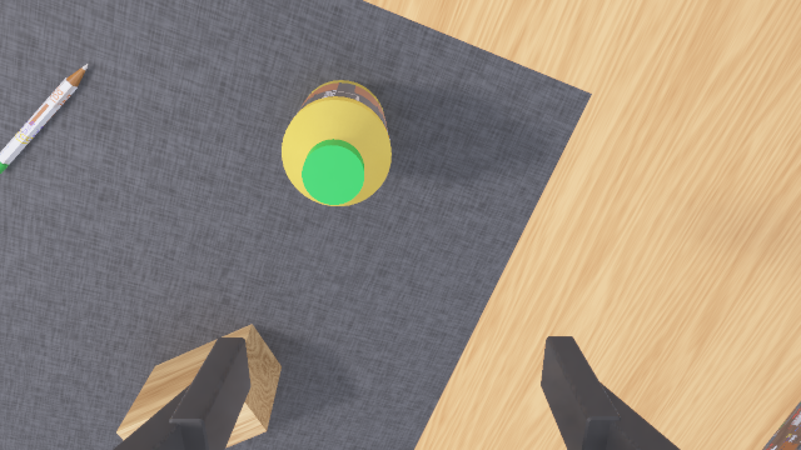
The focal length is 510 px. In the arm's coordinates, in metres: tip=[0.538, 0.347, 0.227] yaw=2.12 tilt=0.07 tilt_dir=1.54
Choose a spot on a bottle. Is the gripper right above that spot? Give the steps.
Bottle: pixel (338, 145)
Spot straight below the gripper: (376, 155)
Error right in the image ~ -0.021 m
Error up in the image ~ 0.039 m
Image right, in the arm's axes = (cos(yaw), sin(yaw)) = (cos(2.12), sin(2.12)) = (-0.522, 0.853)
Image up, in the arm's axes = (-sin(yaw), cos(yaw)) = (-0.853, -0.522)
Move = error right * image right + error up * image up = -0.021 * (-0.522, 0.853) + 0.039 * (-0.853, -0.522) = (-0.022, -0.038) m
Target = tip + move = (0.538, 0.347) + (-0.022, -0.038) = (0.516, 0.309) m
Length of the move = sqrt((-0.022)**2 + (-0.038)**2) = 0.044 m
Lined up (within 0.02 m)? 0.044 >= 0.02, so no
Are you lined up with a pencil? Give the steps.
Pencil: pixel (40, 118)
Spot straight below the gripper: (376, 155)
Error right in the image ~ -0.223 m
Error up in the image ~ 0.031 m
Image right, in the arm's axes = (cos(yaw), sin(yaw)) = (cos(2.12), sin(2.12)) = (-0.522, 0.853)
Image up, in the arm's axes = (-sin(yaw), cos(yaw)) = (-0.853, -0.522)
Move = error right * image right + error up * image up = -0.223 * (-0.522, 0.853) + 0.031 * (-0.853, -0.522) = (0.090, -0.206) m
Target = tip + move = (0.538, 0.347) + (0.090, -0.206) = (0.628, 0.141) m
Length of the move = sqrt(0.090**2 + (-0.206)**2) = 0.225 m
Lined up (within 0.02 m)? 0.225 >= 0.02, so no
